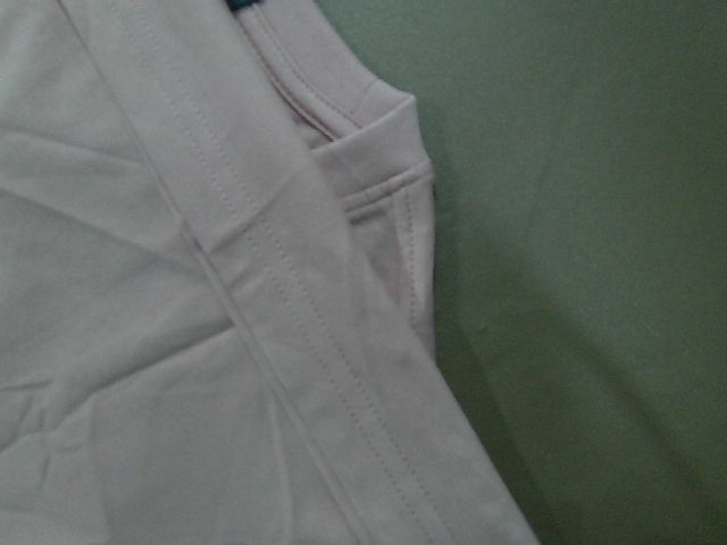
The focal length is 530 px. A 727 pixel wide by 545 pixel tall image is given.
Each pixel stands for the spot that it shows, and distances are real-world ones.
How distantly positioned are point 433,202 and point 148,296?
9.1cm

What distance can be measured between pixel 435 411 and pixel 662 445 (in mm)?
67

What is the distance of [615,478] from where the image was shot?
0.503 feet

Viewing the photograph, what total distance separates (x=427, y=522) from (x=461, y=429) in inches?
1.13

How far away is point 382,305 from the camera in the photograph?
6.16 inches

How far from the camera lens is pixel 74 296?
0.160 metres

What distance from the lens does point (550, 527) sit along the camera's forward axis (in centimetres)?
15.3

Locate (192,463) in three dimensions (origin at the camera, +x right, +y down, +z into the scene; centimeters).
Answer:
(-5.1, 5.8, 15.6)

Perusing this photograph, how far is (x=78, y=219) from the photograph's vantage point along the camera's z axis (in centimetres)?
16.0

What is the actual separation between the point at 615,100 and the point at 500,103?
0.034m

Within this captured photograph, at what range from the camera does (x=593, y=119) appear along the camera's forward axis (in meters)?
0.158

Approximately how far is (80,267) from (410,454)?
11.5cm

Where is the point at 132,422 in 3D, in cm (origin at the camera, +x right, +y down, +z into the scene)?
(-7.0, 4.6, 15.7)

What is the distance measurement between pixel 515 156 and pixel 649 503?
109mm

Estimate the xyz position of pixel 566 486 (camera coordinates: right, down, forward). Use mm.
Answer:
(59, 63, 153)

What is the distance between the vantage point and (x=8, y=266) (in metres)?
0.159

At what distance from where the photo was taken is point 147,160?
0.524 feet

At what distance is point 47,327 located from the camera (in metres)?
0.159
